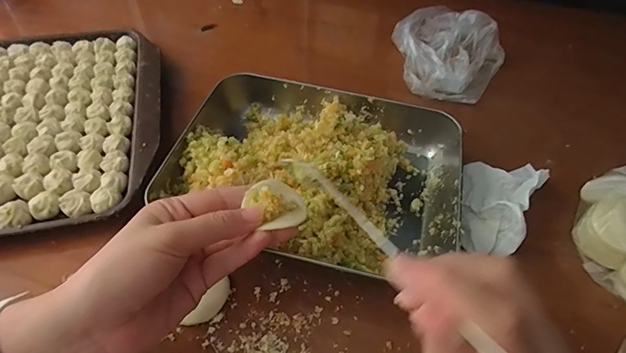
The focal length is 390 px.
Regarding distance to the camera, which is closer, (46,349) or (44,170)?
(46,349)

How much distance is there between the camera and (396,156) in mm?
414

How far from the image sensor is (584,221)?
0.34 meters

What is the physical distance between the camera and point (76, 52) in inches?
19.10

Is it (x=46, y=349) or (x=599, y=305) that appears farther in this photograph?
(x=599, y=305)

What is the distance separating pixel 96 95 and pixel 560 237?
1.643 ft

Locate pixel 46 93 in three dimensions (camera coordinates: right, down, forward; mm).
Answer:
(-298, -93, 435)

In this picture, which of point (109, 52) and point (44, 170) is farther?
point (109, 52)

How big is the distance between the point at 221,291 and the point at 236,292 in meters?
0.01

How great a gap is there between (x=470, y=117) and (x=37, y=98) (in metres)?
0.49

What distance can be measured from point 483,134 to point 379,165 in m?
0.16

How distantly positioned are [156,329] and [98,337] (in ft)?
0.11

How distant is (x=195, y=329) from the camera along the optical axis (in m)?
0.30

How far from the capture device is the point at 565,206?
0.38 m

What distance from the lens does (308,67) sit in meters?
0.53

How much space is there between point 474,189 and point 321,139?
6.16 inches

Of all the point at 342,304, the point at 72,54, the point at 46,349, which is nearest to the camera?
the point at 46,349

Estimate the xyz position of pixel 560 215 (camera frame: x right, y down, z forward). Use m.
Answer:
(0.239, 0.037, 0.374)

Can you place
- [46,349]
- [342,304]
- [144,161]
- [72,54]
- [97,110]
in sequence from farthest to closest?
[72,54] → [97,110] → [144,161] → [342,304] → [46,349]

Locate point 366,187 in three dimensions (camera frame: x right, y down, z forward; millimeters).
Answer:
(49, 10, 353)

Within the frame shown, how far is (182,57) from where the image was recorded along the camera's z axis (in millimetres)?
526

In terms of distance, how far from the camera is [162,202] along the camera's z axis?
0.27m

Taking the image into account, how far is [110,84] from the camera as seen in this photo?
45.1cm
